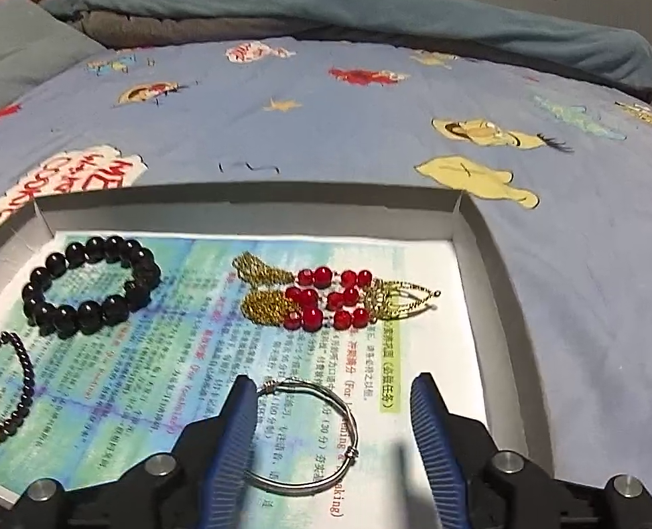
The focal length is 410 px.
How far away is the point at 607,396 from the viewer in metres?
0.145

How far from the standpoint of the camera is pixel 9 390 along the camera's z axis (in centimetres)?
15.0

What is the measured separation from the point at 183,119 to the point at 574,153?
0.448m

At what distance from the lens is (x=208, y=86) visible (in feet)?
1.852

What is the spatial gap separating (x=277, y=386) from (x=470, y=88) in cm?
59.3

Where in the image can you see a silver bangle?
[305, 433]

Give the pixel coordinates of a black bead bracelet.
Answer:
[91, 286]

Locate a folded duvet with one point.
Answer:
(336, 15)

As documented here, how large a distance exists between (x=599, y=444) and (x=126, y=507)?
16.3 cm

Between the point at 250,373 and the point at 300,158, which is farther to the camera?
the point at 300,158

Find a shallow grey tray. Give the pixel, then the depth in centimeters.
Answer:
(495, 276), 16.7 centimeters

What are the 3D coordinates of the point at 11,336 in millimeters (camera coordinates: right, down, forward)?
(-172, 37, 174)

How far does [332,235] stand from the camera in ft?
0.778

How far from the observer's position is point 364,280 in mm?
204

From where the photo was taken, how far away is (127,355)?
172 mm

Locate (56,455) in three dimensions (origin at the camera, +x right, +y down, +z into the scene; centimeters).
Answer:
(-11.0, 7.6, 12.8)

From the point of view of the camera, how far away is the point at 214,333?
18.4 cm

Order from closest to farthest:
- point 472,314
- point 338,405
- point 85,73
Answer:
point 338,405
point 472,314
point 85,73

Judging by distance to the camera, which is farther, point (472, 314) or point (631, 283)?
point (631, 283)

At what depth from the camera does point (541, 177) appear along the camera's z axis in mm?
326

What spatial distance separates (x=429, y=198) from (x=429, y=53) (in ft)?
2.687
